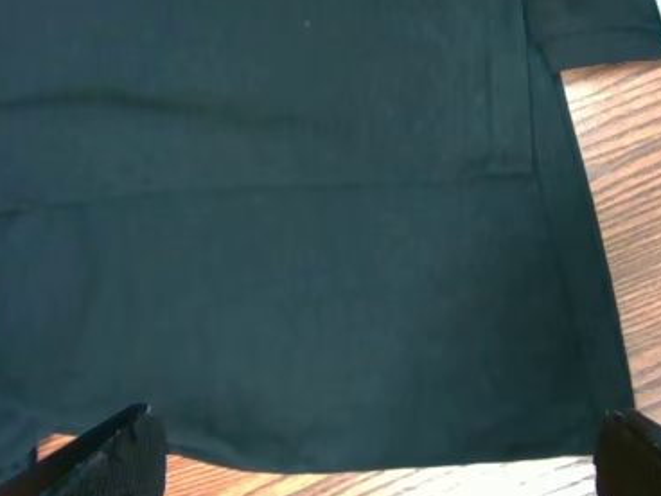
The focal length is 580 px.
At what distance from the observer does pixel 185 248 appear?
33.6cm

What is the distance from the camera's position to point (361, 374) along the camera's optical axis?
31.4cm

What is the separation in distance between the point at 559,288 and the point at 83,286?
27.0 cm

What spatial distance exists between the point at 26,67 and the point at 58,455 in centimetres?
33.5

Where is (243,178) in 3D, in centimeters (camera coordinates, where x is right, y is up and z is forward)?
(-4.6, 3.8, 32.1)

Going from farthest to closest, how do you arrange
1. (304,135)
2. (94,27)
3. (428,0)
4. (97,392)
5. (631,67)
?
(97,392), (94,27), (304,135), (428,0), (631,67)

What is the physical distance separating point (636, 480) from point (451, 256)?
0.217 metres

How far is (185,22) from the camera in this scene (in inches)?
12.55

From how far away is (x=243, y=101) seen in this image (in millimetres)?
315

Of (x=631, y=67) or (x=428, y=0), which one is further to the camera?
(x=428, y=0)

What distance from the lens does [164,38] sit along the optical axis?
324 millimetres

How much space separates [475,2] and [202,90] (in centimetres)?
15.1

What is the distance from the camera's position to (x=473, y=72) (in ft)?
0.915

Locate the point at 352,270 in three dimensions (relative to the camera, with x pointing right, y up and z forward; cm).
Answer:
(1.3, -1.2, 30.9)

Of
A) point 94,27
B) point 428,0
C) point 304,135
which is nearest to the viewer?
point 428,0

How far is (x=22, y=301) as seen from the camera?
14.64 inches

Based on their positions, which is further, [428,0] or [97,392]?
[97,392]

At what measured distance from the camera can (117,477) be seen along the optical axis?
82 millimetres

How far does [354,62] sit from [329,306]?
0.128m

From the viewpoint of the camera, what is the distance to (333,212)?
0.308 m

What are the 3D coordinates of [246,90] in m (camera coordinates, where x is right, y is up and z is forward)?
(-0.044, 0.084, 0.314)

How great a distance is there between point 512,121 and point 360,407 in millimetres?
169

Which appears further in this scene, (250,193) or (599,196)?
(250,193)
